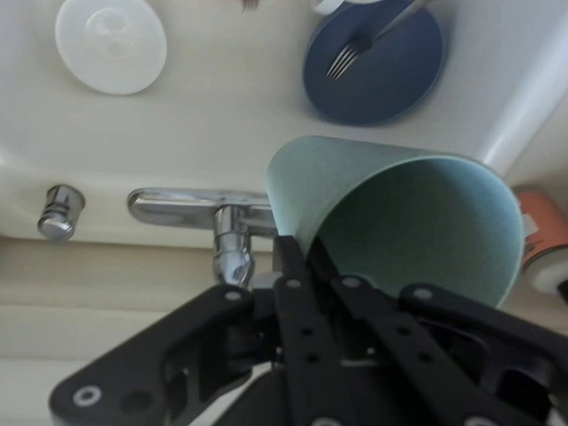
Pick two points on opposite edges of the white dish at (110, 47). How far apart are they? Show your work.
Real span ≈ 14.1 cm
Edge pixels: (57, 47), (167, 47)
Span in the image = 167 − 57 = 110 px
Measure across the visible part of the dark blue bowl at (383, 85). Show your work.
Real span ≈ 19.7 cm
Edge pixels: (303, 63), (442, 63)
Span in the image = 442 − 303 = 139 px
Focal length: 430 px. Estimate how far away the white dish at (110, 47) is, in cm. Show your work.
Distance from the camera = focal length × real span ÷ span in the image = 430 × 14.1 ÷ 110 = 55.1 cm
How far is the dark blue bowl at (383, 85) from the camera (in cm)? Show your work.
Distance from the camera = focal length × real span ÷ span in the image = 430 × 19.7 ÷ 139 = 60.9 cm
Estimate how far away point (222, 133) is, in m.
0.688
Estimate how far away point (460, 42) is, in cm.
58.5
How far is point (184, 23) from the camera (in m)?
0.577
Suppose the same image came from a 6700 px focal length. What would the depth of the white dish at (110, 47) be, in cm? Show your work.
Distance from the camera = focal length × real span ÷ span in the image = 6700 × 14.1 ÷ 110 = 858.8 cm
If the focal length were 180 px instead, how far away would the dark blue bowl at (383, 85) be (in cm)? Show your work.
Distance from the camera = focal length × real span ÷ span in the image = 180 × 19.7 ÷ 139 = 25.5 cm
